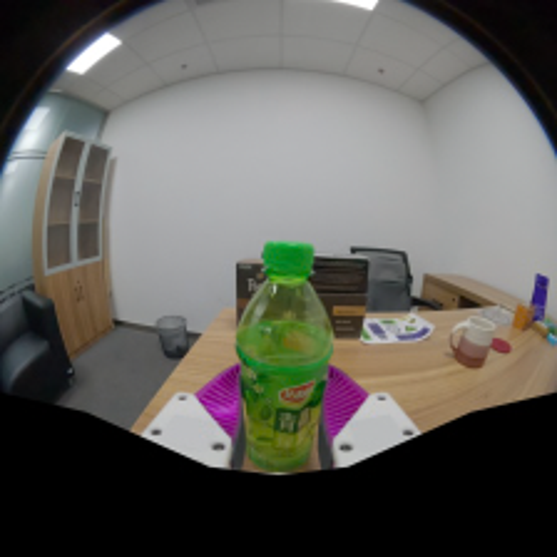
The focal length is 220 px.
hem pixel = Not in this picture
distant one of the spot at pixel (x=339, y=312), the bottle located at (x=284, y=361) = The spot at pixel (x=339, y=312)
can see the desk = Yep
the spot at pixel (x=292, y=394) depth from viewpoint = 9 centimetres
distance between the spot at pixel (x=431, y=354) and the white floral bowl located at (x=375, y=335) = White floral bowl not visible
